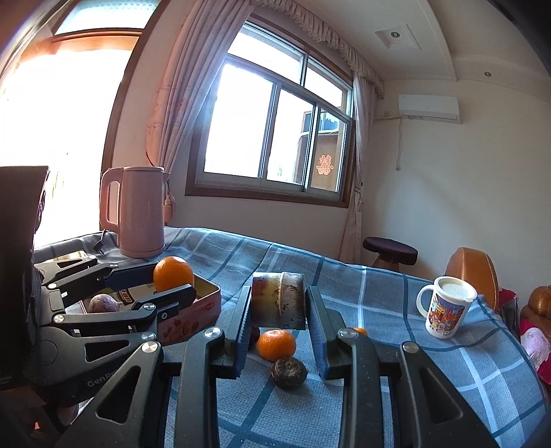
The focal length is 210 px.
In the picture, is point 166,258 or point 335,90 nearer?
point 166,258

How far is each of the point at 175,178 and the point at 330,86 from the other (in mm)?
2031

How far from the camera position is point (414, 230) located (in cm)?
207.1

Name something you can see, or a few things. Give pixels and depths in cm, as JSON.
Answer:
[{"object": "dark round fruit", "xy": [288, 371], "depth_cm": 19.8}, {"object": "small mandarin", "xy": [276, 344], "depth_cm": 22.7}, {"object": "purple fruit", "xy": [103, 303], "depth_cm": 19.3}, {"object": "printed mug", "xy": [446, 308], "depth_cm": 26.7}]

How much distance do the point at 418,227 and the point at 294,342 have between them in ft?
7.886

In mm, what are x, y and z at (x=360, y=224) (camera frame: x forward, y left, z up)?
(2381, -977, 153)

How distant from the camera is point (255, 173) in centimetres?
161.1

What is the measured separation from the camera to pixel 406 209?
6.976 ft

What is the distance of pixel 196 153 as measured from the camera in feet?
3.839

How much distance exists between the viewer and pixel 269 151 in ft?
5.180

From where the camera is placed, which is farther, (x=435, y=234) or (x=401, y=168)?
(x=401, y=168)

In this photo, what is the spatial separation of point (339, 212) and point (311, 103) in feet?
4.044

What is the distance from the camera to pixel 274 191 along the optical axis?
5.483 ft

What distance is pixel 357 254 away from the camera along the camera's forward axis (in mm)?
2428

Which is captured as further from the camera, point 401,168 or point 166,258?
point 401,168

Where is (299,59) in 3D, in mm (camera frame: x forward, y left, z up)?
(1501, -212, 1728)

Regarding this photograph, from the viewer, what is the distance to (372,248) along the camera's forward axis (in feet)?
6.303

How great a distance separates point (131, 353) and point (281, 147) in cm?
183.9
